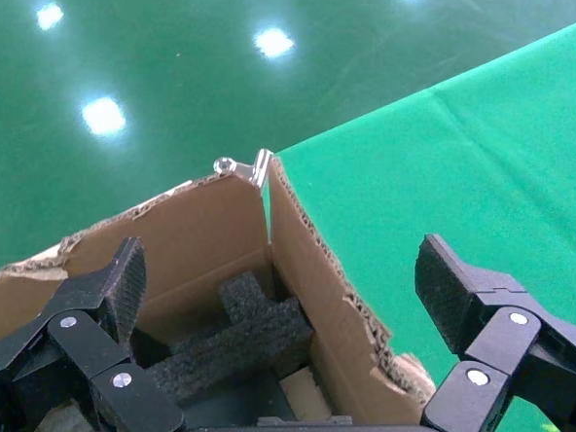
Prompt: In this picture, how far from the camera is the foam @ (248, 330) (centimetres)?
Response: approx. 40.0 cm

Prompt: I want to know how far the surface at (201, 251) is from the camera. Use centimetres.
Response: approx. 35.6 cm

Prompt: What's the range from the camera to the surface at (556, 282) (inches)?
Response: approx. 17.9 in

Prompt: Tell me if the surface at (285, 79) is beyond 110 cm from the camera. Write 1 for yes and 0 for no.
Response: 0

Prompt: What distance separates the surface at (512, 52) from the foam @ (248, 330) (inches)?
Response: approx. 19.4 in

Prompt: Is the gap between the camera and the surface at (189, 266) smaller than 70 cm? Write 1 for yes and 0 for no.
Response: 1

